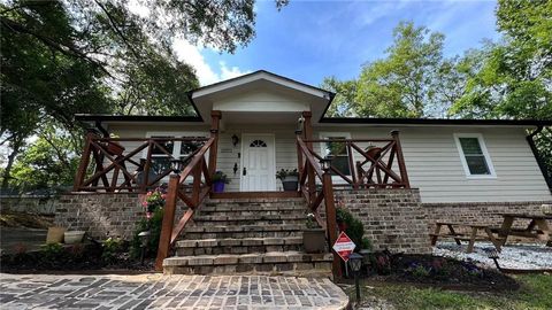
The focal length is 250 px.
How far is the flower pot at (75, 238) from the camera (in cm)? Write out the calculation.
Opposite edges: (63, 237), (84, 237)
Actual span ≈ 34.2 cm
Apparent span = 84 − 63 = 21 px
Depth = focal length × actual span / apparent span = 250 × 34.2 / 21 = 407.1 cm
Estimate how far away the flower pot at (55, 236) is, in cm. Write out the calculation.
Opposite edges: (46, 235), (64, 235)
Actual span ≈ 30.2 cm
Apparent span = 64 − 46 = 18 px
Depth = focal length × actual span / apparent span = 250 × 30.2 / 18 = 419.4 cm
